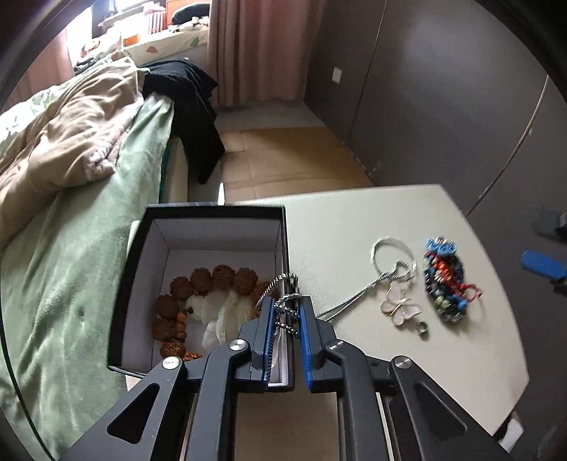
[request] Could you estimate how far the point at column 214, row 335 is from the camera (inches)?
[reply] 5.3 inches
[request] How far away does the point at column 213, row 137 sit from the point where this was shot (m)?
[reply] 0.828 meters
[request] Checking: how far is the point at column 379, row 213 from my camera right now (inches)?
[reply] 9.3 inches
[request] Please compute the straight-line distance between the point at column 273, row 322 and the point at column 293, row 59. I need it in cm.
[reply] 159.0 centimeters
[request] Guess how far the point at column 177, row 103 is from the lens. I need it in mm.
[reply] 509 millimeters
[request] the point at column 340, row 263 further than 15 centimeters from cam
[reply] yes
